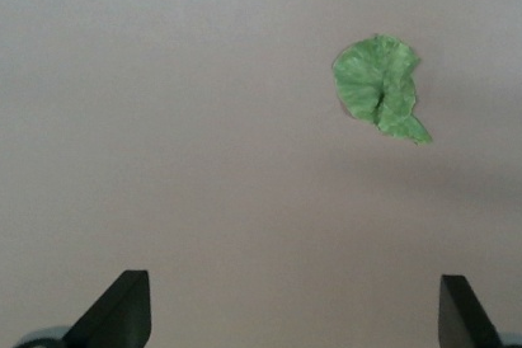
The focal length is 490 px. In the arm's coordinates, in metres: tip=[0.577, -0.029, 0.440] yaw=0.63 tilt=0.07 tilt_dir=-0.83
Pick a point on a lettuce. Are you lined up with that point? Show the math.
Lettuce: pixel (382, 89)
Where the gripper would land: (315, 106)
Gap right in the image ≈ 0.082 m
Gap up in the image ≈ 0.021 m
Image right, in the arm's axes = (cos(yaw), sin(yaw)) = (cos(0.63), sin(0.63)) = (0.808, 0.589)
Image up, in the arm's axes = (-sin(yaw), cos(yaw)) = (-0.589, 0.808)
Move = gap right × image right + gap up × image up = 0.082 × (0.808, 0.589) + 0.021 × (-0.589, 0.808) = (0.054, 0.065) m
Goal = tip + move = (0.577, -0.029) + (0.054, 0.065) = (0.631, 0.036) m
Distance to move = √(0.054² + 0.065²) = 0.085 m
Lined up (within 0.02 m)? 0.085 ≥ 0.02, so no
